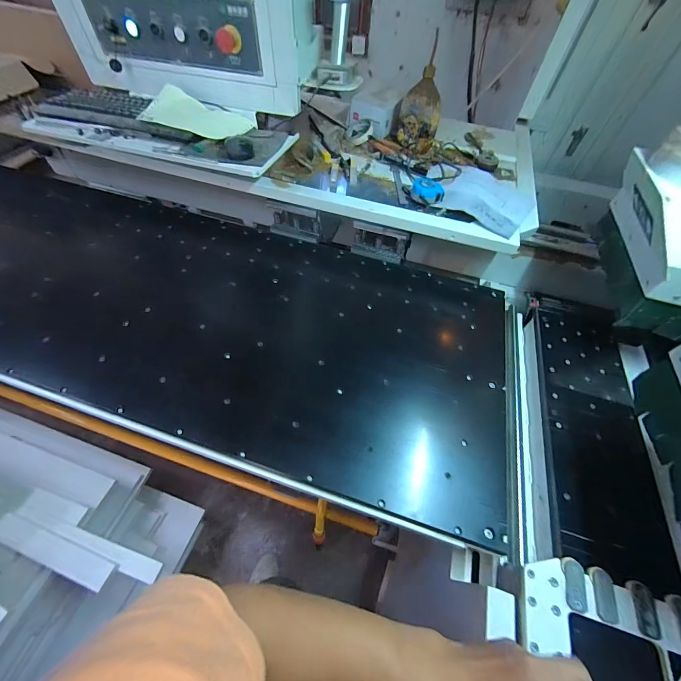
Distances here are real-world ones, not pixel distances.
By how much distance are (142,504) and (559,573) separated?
1.131 metres

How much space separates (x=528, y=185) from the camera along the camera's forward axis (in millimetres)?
899

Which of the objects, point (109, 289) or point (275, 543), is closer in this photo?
point (109, 289)

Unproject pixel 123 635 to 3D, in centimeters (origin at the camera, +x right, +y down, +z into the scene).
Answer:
(-12.0, 16.4, 16.8)

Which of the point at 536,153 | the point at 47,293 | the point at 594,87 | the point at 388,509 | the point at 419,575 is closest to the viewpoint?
the point at 388,509

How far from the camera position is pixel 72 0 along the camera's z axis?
2.359ft

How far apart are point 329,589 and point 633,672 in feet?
3.494

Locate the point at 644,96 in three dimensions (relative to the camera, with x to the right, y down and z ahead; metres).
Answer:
(1.194, -0.959, 1.192)

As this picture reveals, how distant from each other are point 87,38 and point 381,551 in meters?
1.792

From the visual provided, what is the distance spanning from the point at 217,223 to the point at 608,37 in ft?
5.022

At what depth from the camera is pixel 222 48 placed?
69.4cm

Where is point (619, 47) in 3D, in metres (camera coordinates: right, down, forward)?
(1.015, -1.066, 1.103)

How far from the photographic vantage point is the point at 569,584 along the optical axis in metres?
0.430

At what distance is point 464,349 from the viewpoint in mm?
695

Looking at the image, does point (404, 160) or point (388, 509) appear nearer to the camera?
point (388, 509)

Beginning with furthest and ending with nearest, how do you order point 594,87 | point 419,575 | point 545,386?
point 594,87, point 419,575, point 545,386

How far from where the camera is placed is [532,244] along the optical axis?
1.006 meters

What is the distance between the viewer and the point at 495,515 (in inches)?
19.47

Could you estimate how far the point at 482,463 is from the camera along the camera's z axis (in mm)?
541

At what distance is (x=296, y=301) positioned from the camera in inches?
29.36

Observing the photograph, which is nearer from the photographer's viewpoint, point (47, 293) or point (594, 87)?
point (47, 293)

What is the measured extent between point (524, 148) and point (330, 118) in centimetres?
66.4

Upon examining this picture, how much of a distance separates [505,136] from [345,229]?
62.4cm
